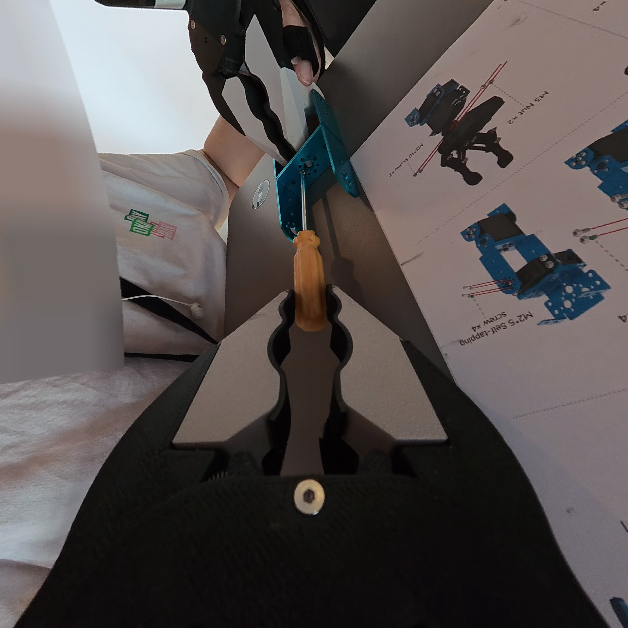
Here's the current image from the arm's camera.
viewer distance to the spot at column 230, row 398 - 7 centimetres
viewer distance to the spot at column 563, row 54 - 11 centimetres
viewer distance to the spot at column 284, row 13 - 20 centimetres
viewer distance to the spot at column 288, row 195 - 22 centimetres
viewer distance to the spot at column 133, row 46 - 142 centimetres
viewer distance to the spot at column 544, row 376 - 9 centimetres
